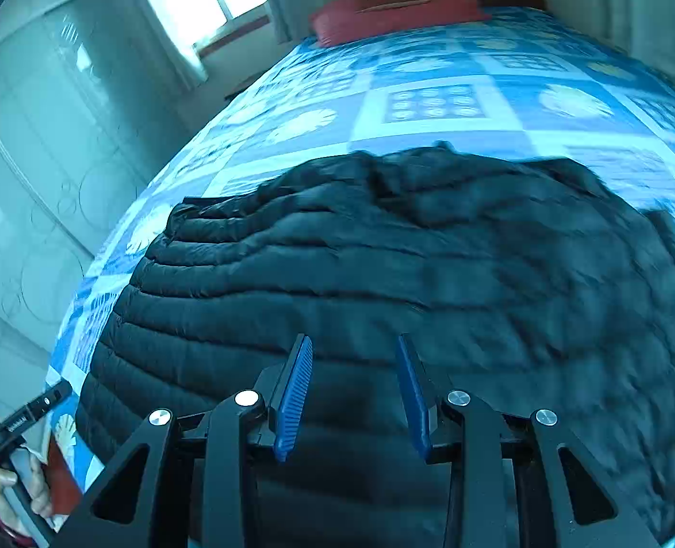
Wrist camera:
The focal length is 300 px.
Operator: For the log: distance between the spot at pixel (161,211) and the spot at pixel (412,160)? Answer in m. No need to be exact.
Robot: 0.47 meters
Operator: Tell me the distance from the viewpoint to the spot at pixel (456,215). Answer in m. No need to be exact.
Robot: 0.20 meters
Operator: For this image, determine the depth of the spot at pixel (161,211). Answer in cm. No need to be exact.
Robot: 48 centimeters
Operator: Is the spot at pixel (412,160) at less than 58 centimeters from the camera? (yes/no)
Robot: yes
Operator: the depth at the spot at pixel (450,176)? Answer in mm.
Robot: 217 millimeters
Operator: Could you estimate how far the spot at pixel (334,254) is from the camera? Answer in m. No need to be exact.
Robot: 0.19 meters
